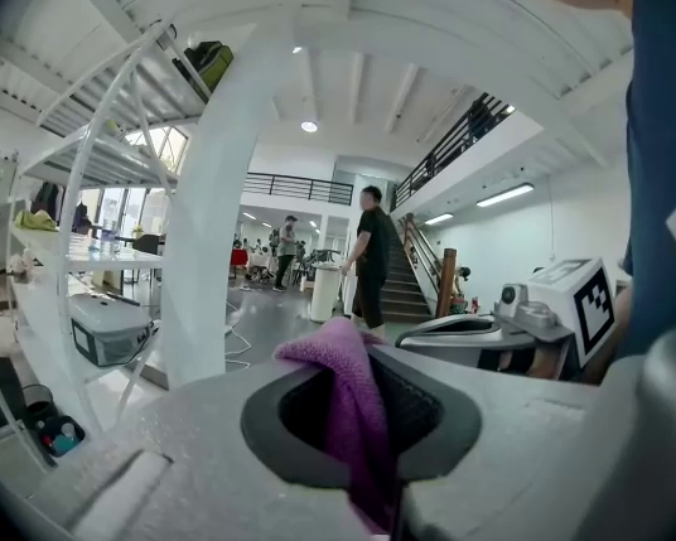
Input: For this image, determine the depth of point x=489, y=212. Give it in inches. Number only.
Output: 123.8
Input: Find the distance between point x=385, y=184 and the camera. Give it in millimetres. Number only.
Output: 6386
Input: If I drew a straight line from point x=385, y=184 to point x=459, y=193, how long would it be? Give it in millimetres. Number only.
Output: 3808
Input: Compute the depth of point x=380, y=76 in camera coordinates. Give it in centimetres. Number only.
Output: 349.8
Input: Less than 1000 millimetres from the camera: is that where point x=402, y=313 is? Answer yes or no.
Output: No
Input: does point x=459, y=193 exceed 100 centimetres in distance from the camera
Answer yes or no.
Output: Yes
